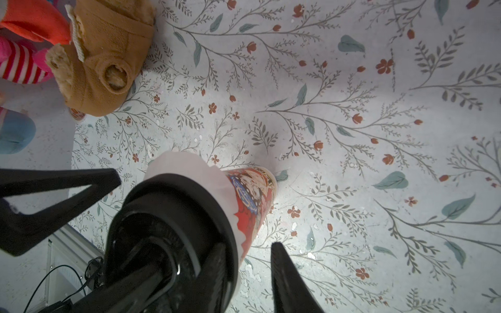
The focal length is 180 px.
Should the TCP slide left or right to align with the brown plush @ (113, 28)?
Should be left.

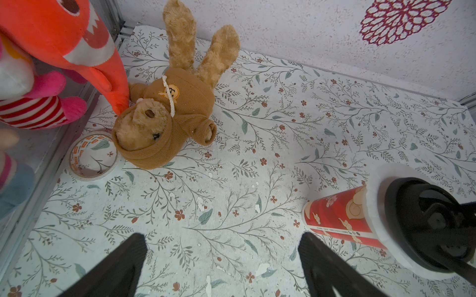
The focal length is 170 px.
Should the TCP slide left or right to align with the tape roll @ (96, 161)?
Should be left.

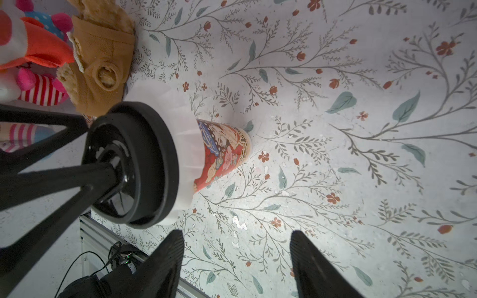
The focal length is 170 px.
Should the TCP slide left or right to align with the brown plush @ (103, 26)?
Should be left.

